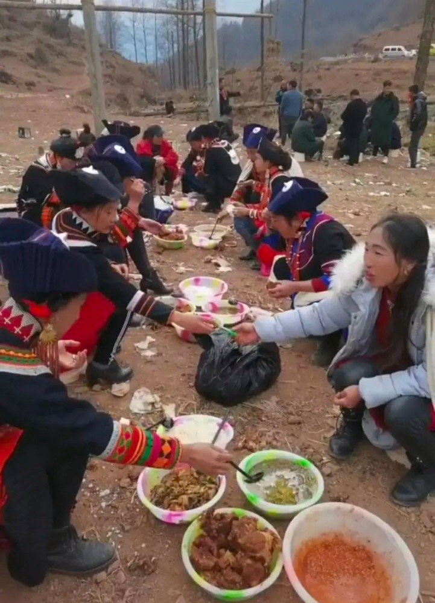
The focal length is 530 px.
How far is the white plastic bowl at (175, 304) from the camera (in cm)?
409.0
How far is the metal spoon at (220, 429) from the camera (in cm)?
262.6
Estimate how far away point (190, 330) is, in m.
3.90
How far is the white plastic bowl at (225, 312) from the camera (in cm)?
410.9
